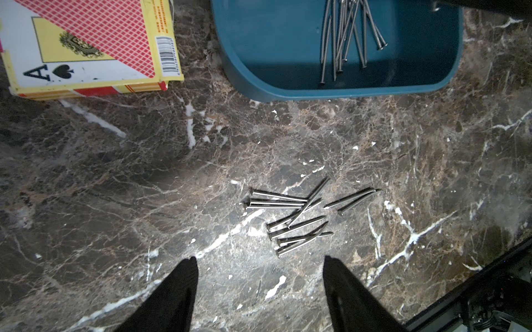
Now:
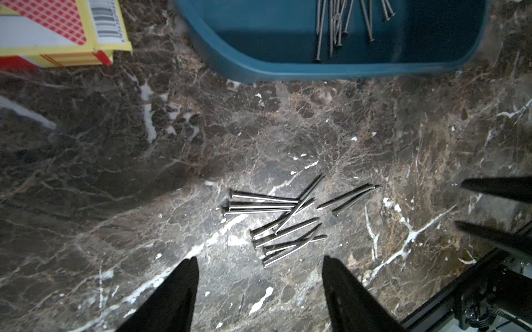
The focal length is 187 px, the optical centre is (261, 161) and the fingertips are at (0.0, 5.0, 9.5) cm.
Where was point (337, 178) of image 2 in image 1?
[341, 182]
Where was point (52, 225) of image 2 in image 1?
[117, 211]
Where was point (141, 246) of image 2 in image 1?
[180, 231]
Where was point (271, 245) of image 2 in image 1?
[284, 238]
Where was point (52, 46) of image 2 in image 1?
[132, 79]
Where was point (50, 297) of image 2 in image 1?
[112, 268]
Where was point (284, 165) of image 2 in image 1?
[295, 169]
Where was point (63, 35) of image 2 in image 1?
[140, 71]
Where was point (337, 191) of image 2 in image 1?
[341, 193]
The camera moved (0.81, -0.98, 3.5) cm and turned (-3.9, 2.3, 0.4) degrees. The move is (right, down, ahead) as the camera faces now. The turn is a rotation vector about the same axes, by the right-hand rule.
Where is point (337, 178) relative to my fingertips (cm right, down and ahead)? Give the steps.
In image 1: (341, 182)
Lens distortion: small
Corrected for the turn = (341, 182) rotated by (3.9, -2.3, -0.4) degrees = (332, 168)
Parallax in y = 168 - 178 = -10 px
Pixels from centre = 168 - 161 = 7 px
Depth = (focal length * move down - pixels from centre * move ahead) / parallax = (187 * (-0.98) - 7 * 3.5) / (-10) = (-183.26 - 24.5) / (-10) = -207.76 / (-10) = 20.8 cm
Right of the camera = (x - centre x) * depth / focal length = (337 - 261) * 20.8 / 187 = 8.5 cm
Down from the camera = (y - centre y) * depth / focal length = (178 - 161) * 20.8 / 187 = 1.9 cm
Offset = (right, down, depth) - fingertips = (8.5, 1.9, 20.8) - (0.0, 5.0, 9.5) = (8.5, -3.1, 11.3) cm
Would the fingertips close on that exact spot? no
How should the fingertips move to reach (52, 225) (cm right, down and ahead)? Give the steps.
In image 1: (117, 211)
Lens distortion: small
Corrected for the turn = (117, 211) rotated by (3.9, -2.3, -0.4) degrees = (107, 200)
Parallax in x = 107 - 52 = 55 px
Pixels from centre = 107 - 261 = -154 px
Depth = (focal length * move right - pixels from centre * move ahead) / parallax = (187 * 0.81 - (-154) * 3.5) / 55 = (151.47 - (-539)) / 55 = 690.47 / 55 = 12.6 cm
Right of the camera ~ -14.1 cm
Down from the camera ~ 4.1 cm
Offset = (right, down, depth) - fingertips = (-14.1, 4.1, 12.6) - (0.0, 5.0, 9.5) = (-14.1, -0.9, 3.1) cm
Would the fingertips close on that exact spot? no
